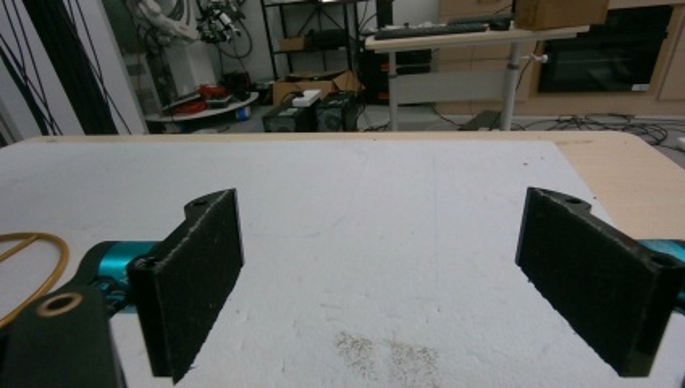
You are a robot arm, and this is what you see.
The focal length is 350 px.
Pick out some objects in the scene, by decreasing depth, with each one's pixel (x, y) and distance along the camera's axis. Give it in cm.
1. cardboard box: [289, 44]; 304.0 cm
2. white desk: [239, 104]; 295.6 cm
3. cardboard box: [285, 89]; 267.9 cm
4. white desk: [488, 86]; 177.8 cm
5. black keyboard: [500, 16]; 147.2 cm
6. black keyboard: [404, 33]; 144.3 cm
7. white desk: [378, 261]; 24.6 cm

